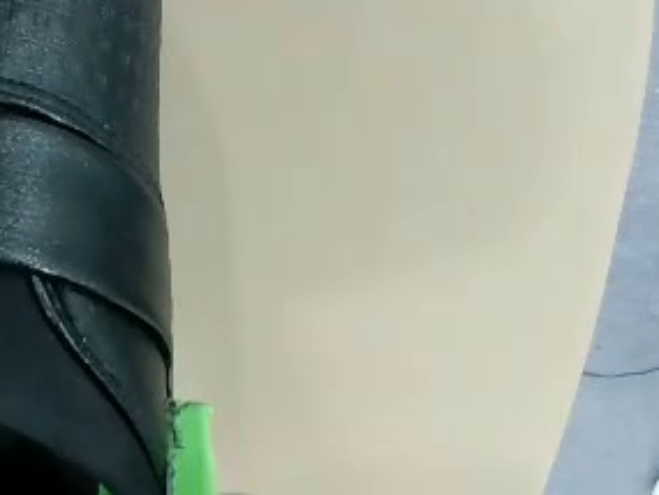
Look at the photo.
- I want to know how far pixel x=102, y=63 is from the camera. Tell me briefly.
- I'd say 0.116m.
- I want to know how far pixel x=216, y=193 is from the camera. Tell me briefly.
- I'd say 0.389m.
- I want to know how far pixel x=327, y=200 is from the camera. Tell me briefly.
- I'd say 0.405m.
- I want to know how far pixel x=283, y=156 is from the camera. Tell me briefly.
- I'd say 0.389m.
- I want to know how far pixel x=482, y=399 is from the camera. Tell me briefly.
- I'd say 0.491m.
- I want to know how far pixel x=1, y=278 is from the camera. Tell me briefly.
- I'd say 0.097m.
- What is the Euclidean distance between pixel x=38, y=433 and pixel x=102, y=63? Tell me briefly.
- Straight line: 0.053m.
